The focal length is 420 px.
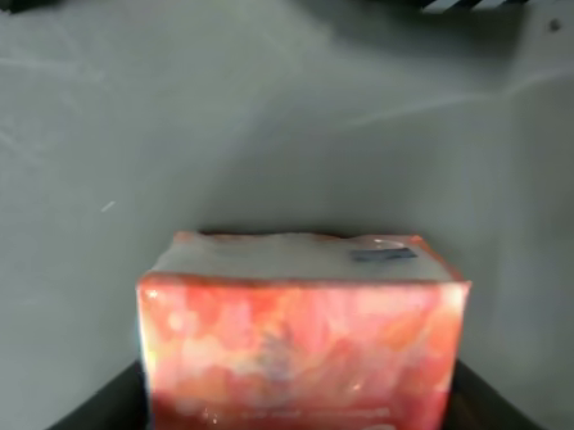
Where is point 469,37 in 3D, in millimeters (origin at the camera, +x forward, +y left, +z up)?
(82, -37, 36)

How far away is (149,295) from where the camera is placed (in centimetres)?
6.5

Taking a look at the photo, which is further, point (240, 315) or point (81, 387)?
point (81, 387)

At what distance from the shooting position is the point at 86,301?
0.096 m

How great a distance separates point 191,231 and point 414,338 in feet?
0.167

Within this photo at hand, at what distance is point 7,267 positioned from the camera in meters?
0.094

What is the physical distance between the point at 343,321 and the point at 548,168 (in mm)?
60

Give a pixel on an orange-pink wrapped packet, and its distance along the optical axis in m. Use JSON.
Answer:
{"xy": [302, 335], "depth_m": 0.066}

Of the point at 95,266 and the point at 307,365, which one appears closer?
the point at 307,365

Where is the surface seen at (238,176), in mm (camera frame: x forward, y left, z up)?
(89, 10, 8)

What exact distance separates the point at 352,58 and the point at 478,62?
26 mm

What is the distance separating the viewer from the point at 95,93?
0.084 m

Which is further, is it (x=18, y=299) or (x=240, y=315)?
(x=18, y=299)

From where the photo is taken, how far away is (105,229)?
0.092 meters

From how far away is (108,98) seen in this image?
0.278ft

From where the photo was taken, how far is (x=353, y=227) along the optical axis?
92 millimetres

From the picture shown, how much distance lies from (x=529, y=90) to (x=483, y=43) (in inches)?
0.56

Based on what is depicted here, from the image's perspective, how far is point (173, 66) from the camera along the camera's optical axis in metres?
0.083
